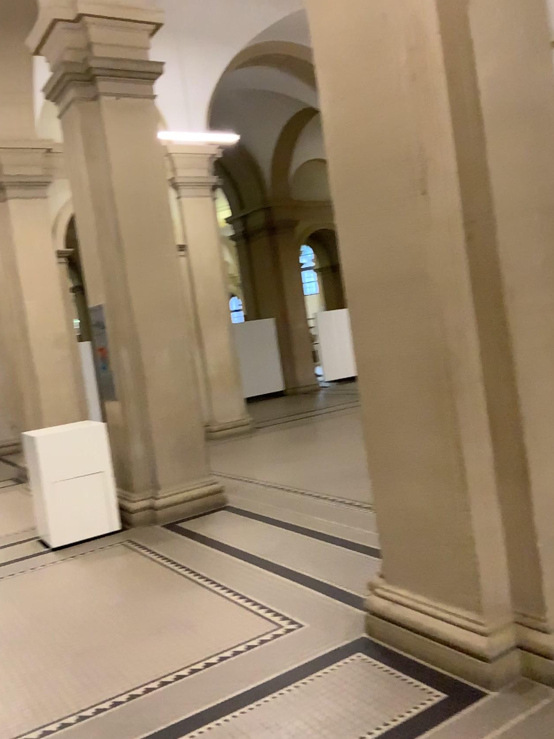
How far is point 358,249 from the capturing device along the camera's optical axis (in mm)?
3306

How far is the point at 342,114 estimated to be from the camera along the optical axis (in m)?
3.25

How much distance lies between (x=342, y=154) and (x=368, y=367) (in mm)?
1026

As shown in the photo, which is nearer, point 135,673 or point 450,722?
point 450,722

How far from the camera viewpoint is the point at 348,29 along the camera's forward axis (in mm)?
3148

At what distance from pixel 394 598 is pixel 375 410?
2.95 feet

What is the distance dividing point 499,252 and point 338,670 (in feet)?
6.54

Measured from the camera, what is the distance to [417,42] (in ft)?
9.59

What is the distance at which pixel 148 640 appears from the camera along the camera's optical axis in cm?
387

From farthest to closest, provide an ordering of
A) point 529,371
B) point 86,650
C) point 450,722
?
point 86,650, point 529,371, point 450,722

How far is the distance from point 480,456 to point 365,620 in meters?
1.23

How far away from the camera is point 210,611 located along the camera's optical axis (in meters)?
4.15

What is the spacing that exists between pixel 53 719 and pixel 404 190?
9.23 ft

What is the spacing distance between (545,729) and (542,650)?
0.36 meters

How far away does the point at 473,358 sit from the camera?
2.97 m

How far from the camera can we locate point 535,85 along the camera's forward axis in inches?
118

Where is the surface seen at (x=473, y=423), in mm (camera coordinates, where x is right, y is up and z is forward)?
(844, -233, 2991)

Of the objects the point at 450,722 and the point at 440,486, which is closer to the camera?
the point at 450,722

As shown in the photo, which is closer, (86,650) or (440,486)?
(440,486)

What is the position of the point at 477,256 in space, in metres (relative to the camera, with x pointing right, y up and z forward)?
(0.85, 0.48, 2.94)

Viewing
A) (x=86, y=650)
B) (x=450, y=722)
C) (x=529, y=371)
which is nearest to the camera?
(x=450, y=722)

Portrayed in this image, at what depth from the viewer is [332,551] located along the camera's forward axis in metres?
4.84

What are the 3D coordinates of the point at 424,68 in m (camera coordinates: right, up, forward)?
(0.62, 1.27, 2.92)
